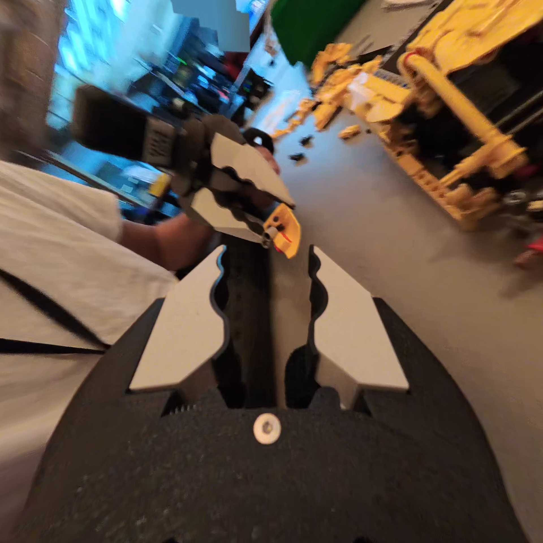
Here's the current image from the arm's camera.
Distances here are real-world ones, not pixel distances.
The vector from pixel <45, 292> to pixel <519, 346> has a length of 40 centimetres.
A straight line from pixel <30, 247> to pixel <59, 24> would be 566 centimetres long.
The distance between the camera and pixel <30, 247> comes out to 28 centimetres.
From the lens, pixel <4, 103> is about 365 centimetres away.
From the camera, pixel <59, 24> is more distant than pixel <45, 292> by 317 centimetres.
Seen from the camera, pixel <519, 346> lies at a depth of 9 centimetres.
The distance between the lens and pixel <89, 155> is 483 centimetres.
